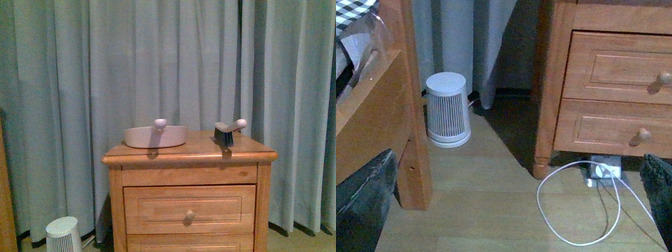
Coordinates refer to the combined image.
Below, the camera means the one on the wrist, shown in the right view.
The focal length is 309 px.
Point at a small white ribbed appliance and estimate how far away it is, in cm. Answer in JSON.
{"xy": [448, 108], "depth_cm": 86.3}
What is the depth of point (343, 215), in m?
0.072
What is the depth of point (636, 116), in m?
0.648
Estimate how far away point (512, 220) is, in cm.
72.0
